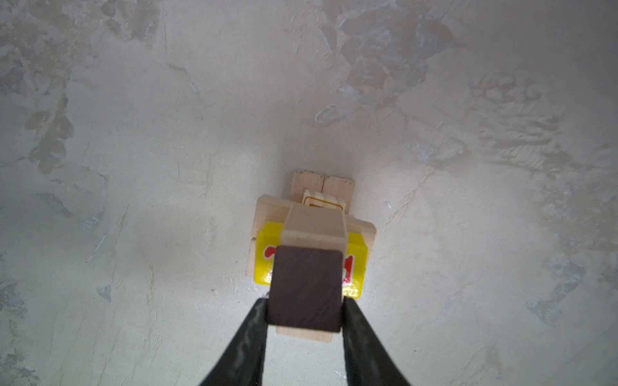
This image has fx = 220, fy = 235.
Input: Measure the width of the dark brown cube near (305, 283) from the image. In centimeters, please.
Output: That'd be about 2.9 cm.
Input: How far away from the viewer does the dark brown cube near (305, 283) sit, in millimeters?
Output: The camera is 88 mm from the dark brown cube near (305, 283).
